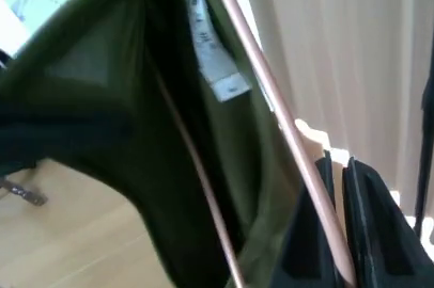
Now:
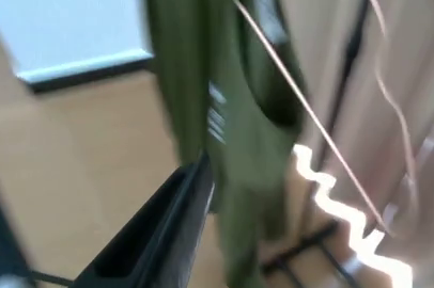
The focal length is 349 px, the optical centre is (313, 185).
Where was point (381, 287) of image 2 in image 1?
out of view
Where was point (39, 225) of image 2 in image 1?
out of view
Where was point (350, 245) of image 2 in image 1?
out of view
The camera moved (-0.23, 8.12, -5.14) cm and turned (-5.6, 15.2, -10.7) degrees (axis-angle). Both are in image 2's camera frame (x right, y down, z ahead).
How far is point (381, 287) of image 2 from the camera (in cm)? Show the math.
Match in image 1: out of view, so can't triangulate
Depth by eye ≈ 117.6 cm
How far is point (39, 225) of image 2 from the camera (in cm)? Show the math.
Match in image 1: out of view, so can't triangulate
Depth by eye ≈ 119.2 cm
